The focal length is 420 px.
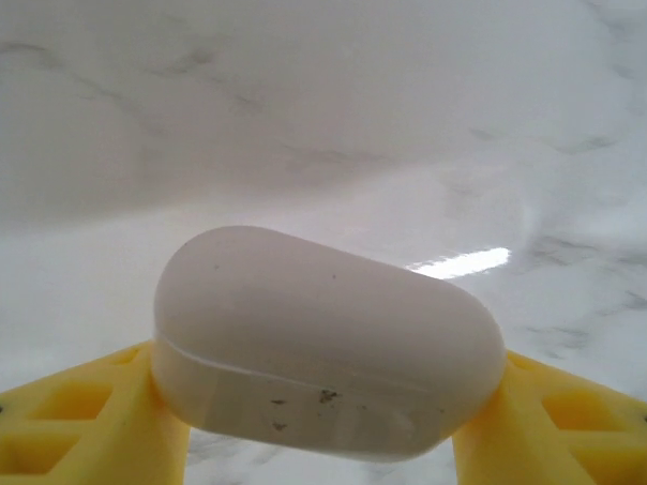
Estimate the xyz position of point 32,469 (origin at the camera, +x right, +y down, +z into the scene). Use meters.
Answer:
(-0.043, 0.034, 0.062)

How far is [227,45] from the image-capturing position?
109mm

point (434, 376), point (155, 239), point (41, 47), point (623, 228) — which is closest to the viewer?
point (434, 376)

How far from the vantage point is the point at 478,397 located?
7.1 cm

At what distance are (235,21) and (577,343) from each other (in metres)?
0.17

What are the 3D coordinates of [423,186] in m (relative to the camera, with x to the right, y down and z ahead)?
(0.032, -0.018, 0.133)

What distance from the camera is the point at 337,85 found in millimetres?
117

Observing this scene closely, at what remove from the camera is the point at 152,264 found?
12.8 centimetres

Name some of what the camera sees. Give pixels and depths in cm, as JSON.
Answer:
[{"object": "white pebble-shaped charging case", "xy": [325, 340], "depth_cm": 6.4}]

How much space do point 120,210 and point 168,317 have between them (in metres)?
0.07

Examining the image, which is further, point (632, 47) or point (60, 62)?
point (632, 47)

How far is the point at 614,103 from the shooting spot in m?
0.13

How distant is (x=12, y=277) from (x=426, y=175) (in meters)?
0.13

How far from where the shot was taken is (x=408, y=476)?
18.4cm

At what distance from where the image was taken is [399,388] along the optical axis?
6.7 centimetres

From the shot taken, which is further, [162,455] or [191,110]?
[191,110]

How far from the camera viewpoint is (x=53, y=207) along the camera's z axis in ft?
0.38

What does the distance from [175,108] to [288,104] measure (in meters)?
0.03
